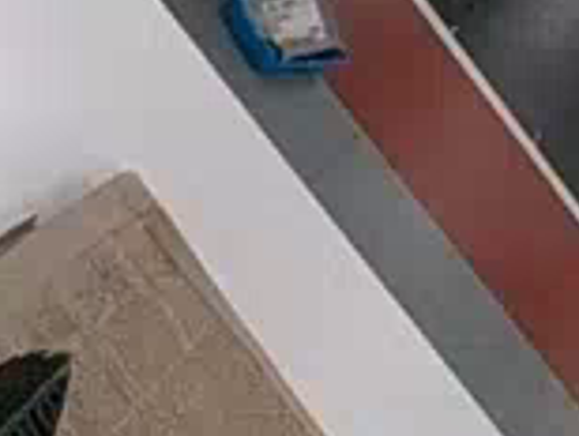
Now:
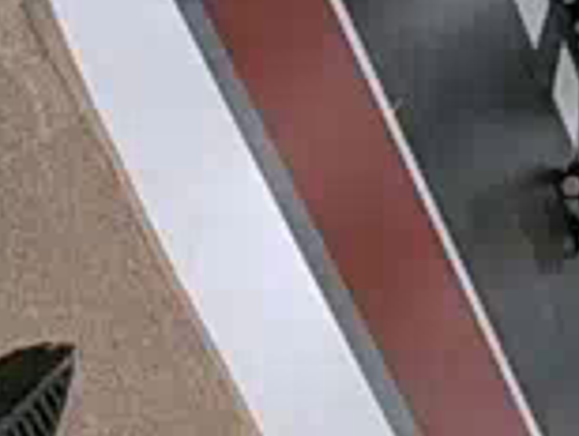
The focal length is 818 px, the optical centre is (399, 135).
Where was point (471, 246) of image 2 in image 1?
out of view
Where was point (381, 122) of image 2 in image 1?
[524, 155]
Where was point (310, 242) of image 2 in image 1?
[476, 295]
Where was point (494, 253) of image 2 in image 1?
out of view
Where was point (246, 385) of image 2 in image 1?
out of view
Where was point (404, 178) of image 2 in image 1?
[558, 208]
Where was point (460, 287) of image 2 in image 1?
out of view
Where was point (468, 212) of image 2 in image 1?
out of view
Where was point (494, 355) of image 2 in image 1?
out of view
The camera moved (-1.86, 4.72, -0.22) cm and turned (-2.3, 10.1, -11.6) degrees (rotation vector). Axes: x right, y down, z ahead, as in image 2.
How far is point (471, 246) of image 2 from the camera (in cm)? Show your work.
Match in image 1: out of view, so can't triangulate
Depth ~ 346.6 cm
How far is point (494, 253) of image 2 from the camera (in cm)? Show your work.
Match in image 1: out of view, so can't triangulate
Depth ~ 373.6 cm
